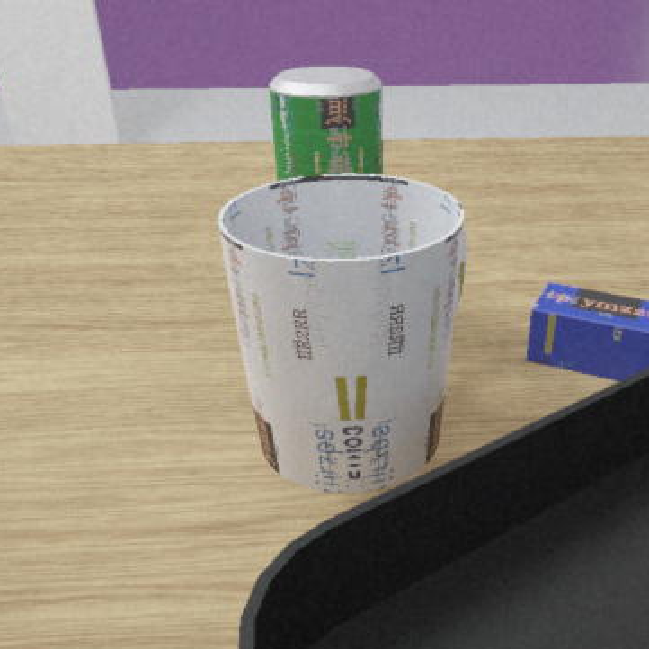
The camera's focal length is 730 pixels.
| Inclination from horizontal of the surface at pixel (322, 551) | 90° |
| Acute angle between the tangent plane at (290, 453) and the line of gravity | 4° |
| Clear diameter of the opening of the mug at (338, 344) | 8.8 cm |
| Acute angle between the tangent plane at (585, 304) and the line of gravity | 90° |
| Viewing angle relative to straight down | 61° |
